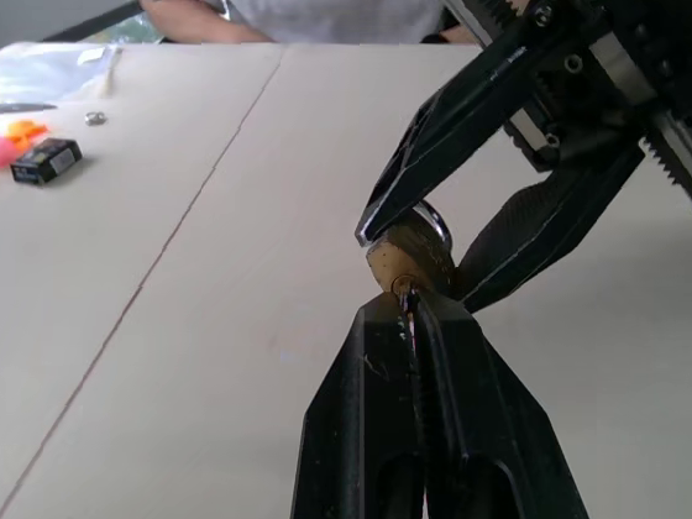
The camera is separated from the spot at pixel (599, 20) by 10.9 cm.
In this image, the depth of the spot at pixel (602, 36) is roughly 11.1 cm.
The spot at pixel (85, 78) sits 50.6 cm from the camera.
The spot at pixel (681, 147) has a depth from the camera of 11.7 cm.
